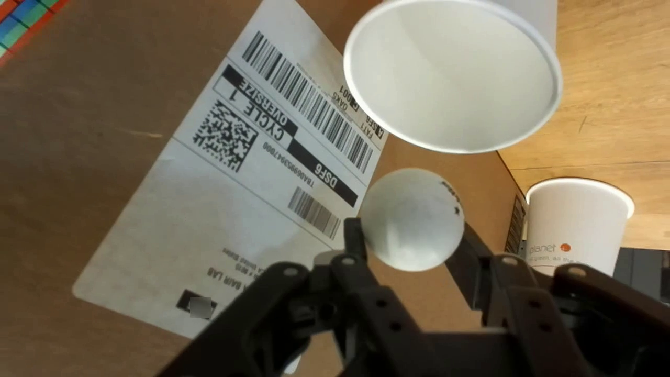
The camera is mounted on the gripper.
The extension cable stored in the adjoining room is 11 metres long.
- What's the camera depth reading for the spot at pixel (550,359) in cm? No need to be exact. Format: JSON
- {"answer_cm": 8}
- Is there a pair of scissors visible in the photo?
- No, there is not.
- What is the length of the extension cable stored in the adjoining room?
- The extension cable is 11 metres long.
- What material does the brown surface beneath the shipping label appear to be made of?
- The brown surface appears to be made of cardboard.
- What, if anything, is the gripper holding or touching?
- A white ball.
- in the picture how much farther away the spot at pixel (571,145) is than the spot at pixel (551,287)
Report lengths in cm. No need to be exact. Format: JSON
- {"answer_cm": 19}
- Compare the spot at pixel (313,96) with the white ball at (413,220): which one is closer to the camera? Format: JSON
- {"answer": "white ball at (413,220)"}
